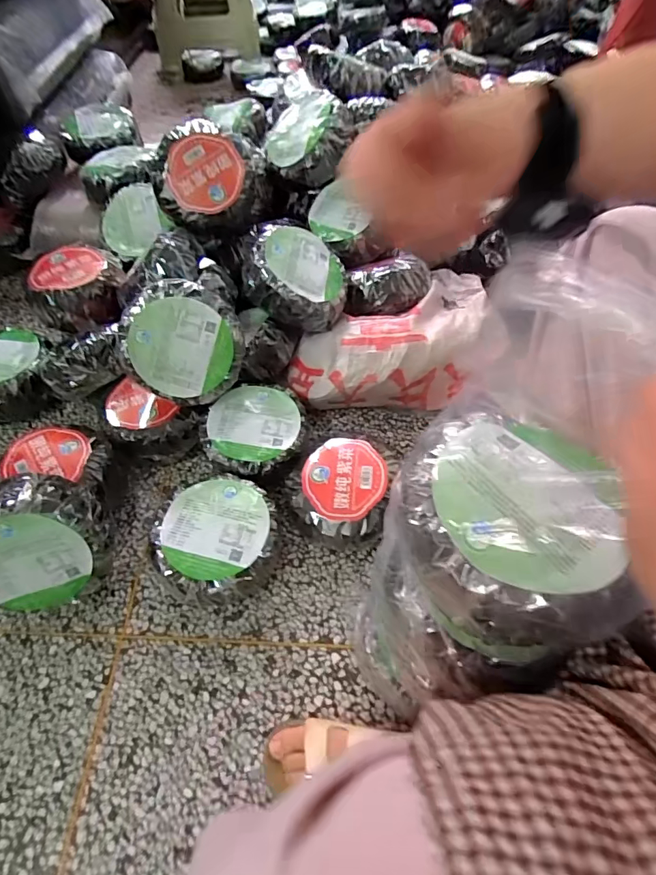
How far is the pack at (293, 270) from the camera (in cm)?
83.8
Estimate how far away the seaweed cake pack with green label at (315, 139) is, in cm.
94.5
